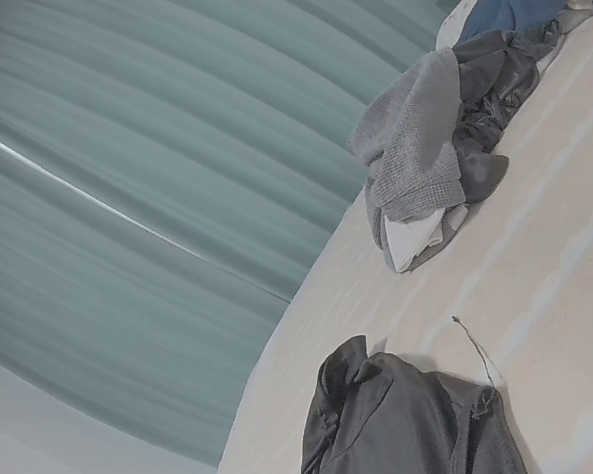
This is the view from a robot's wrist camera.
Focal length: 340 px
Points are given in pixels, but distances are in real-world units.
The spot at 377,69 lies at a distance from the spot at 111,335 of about one hundred ninety-eight centimetres.
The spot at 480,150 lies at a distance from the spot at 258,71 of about one hundred thirty-nine centimetres.
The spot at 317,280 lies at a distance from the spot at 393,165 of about sixty-eight centimetres.
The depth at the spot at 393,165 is thirty-two centimetres.
